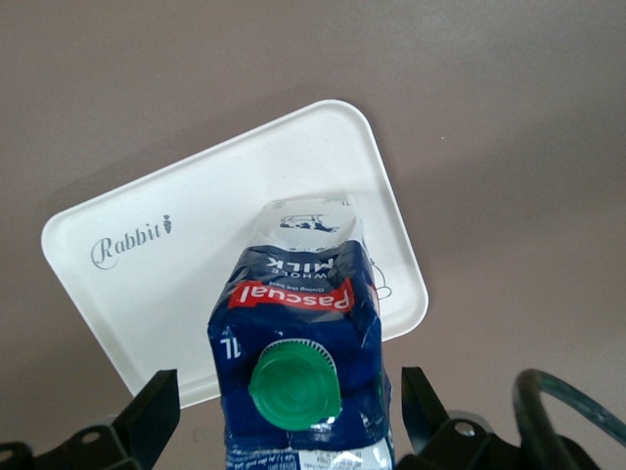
Between the surface at x=33, y=208 and the green cap at x=293, y=387, the nearer to the camera turns out to be the green cap at x=293, y=387.
Between the surface at x=174, y=124 and the tray at x=147, y=284, the distance is 14.5 centimetres.
From the viewpoint of this photo, the tray at x=147, y=284 is 34.6 centimetres away.
The surface at x=259, y=199 and the green cap at x=293, y=387 sit about 20.9 centimetres from each other.
The surface at x=259, y=199 appears at a camera distance of 32.3 centimetres.
